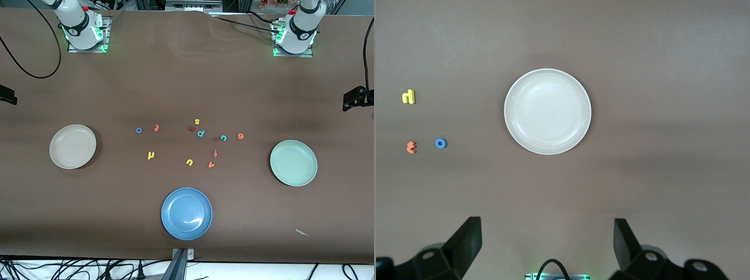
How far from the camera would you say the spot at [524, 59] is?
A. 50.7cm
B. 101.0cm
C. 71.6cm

A.

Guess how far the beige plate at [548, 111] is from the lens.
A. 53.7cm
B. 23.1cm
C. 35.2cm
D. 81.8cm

A.

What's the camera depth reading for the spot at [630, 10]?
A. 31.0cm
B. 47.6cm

B.

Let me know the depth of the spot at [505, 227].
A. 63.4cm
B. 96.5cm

A.

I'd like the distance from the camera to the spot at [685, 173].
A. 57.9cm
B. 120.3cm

A.

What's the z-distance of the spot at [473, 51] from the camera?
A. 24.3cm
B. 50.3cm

B.

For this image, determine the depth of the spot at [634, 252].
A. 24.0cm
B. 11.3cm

B.

